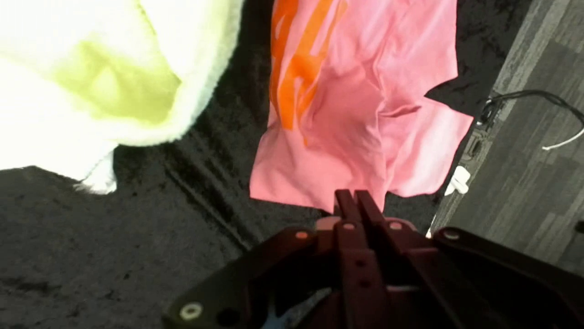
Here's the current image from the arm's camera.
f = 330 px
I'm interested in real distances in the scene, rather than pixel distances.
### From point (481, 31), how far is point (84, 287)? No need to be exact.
~44cm

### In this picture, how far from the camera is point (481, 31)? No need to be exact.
~30cm

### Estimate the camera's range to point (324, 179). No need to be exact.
~27cm

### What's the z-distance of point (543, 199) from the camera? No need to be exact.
~166cm

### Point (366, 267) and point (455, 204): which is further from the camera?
Point (455, 204)

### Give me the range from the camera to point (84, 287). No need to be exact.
~32cm

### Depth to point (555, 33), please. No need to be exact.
~134cm

